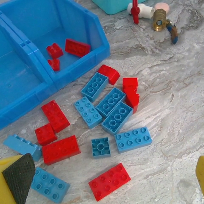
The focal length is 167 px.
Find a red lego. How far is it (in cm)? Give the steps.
Location: (110, 181)
Endpoints: (92, 192), (126, 171)
Size in pixels = √((126 - 92)² + (192 - 171)²) = 40 px
True size ≈ 6.4 cm
Depth = focal length · true size / size in pixels = 167 · 6.4 / 40 = 26.7 cm
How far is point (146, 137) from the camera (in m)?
0.306
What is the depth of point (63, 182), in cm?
27.3
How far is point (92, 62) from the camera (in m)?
0.383
